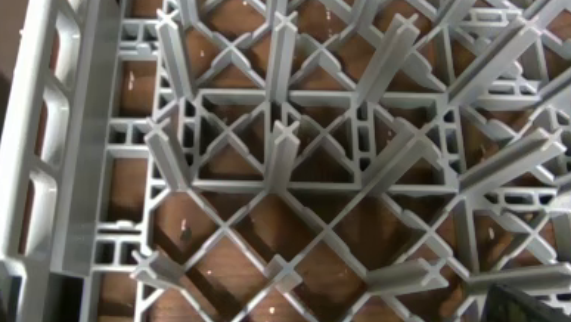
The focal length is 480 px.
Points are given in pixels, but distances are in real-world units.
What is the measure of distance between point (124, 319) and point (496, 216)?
210 mm

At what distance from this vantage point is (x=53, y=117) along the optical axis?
21.4cm

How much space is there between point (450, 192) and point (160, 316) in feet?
0.567

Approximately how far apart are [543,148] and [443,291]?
10.1cm

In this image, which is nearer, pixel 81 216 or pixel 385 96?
pixel 81 216

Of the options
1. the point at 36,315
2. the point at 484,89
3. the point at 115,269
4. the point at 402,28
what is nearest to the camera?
the point at 36,315

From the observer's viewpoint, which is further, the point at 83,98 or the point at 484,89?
the point at 484,89

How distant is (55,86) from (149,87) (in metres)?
0.087

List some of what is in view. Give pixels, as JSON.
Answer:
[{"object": "rack", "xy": [284, 111]}]

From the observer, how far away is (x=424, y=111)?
297 millimetres

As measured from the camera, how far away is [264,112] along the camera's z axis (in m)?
0.282

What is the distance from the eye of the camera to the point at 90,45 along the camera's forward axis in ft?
0.800

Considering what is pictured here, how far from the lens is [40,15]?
191mm

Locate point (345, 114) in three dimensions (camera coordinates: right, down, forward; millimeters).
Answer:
(34, -27, 282)

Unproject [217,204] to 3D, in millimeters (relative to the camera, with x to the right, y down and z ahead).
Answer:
(-39, 25, 269)

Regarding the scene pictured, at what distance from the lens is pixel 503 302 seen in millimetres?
93

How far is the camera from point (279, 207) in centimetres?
27.6

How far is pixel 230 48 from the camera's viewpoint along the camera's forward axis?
0.920 ft
